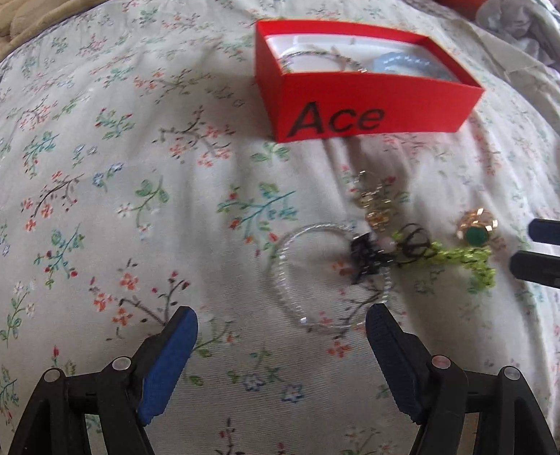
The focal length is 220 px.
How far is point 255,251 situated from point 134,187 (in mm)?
90

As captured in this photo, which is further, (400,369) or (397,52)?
(397,52)

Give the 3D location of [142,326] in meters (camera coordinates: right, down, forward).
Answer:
(-0.071, 0.050, 0.117)

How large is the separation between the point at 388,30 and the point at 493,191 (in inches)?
6.93

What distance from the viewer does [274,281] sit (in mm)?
135

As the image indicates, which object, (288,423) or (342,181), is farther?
(342,181)

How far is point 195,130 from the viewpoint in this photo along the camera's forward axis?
0.173 metres

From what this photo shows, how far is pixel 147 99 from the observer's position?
0.631 ft

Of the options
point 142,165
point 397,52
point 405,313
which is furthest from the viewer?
point 397,52

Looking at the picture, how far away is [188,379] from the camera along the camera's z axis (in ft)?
0.349

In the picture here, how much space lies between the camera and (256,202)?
0.155m

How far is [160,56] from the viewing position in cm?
23.0

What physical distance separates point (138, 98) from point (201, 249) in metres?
0.161

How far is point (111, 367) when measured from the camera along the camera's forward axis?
0.065 m

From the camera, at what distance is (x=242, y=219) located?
150 mm

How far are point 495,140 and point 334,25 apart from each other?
206 mm

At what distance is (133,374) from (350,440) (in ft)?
0.342

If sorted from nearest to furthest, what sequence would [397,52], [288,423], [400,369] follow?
[400,369] → [288,423] → [397,52]

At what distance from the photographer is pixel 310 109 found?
0.157 m

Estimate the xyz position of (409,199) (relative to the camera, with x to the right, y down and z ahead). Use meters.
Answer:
(0.084, -0.019, 0.158)

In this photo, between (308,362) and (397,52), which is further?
(397,52)

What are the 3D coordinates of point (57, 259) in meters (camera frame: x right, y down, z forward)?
(-0.140, 0.019, 0.123)

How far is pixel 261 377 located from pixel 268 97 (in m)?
0.175
